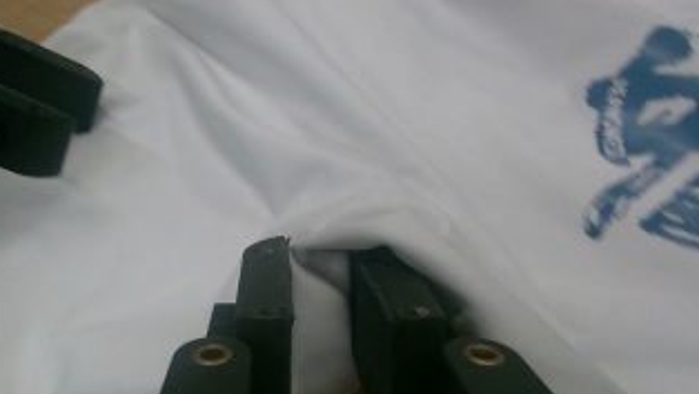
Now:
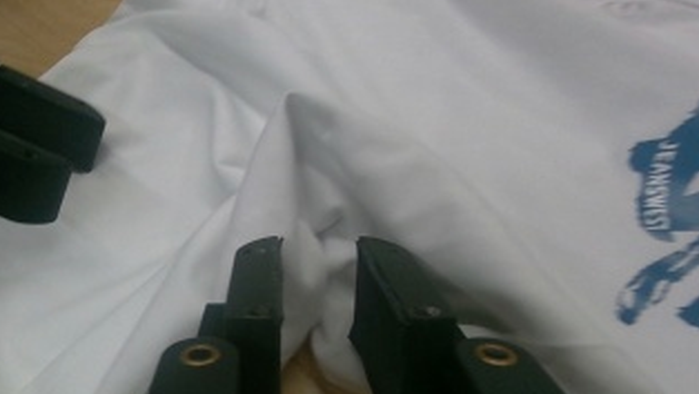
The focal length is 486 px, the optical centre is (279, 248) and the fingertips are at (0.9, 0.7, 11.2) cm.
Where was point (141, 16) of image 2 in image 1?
out of view
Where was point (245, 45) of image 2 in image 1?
[232, 14]
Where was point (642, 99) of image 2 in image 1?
[593, 43]
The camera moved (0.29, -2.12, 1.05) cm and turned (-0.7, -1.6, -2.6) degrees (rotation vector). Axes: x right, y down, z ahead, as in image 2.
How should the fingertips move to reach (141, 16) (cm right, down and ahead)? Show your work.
Match in image 1: out of view, so can't triangulate
Depth: about 21.8 cm
Right of the camera = (x - centre x) * depth / focal length = (141 - 279) * 21.8 / 486 = -6.2 cm
Down from the camera = (y - centre y) * depth / focal length = (16 - 248) * 21.8 / 486 = -10.4 cm
From the fingertips = (right, down, depth) - fingertips = (-6.2, -10.4, 21.8) - (0.9, 0.7, 11.2) = (-7.1, -11.1, 10.6) cm
Would closing now pinch that exact spot? no
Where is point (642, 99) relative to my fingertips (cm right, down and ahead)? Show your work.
Match in image 1: (593, 43)
Lens distortion: small
Without the rotation = (593, 43) rotated by (0.7, 1.6, 2.6) degrees = (624, 47)
Parallax in y = 47 - 99 = -52 px
Pixels from centre = 47 - 248 = -201 px
Depth = (focal length * move down - pixels from centre * move ahead) / parallax = (486 * (-2.12) - (-201) * 1.05) / (-52) = (-1030.32 - (-211.05)) / (-52) = -819.27 / (-52) = 15.8 cm
Right of the camera = (x - centre x) * depth / focal length = (642 - 279) * 15.8 / 486 = 11.8 cm
Down from the camera = (y - centre y) * depth / focal length = (99 - 248) * 15.8 / 486 = -4.8 cm
From the fingertips = (right, down, depth) - fingertips = (11.8, -4.8, 15.8) - (0.9, 0.7, 11.2) = (10.9, -5.5, 4.6) cm
Would closing now pinch that exact spot? no
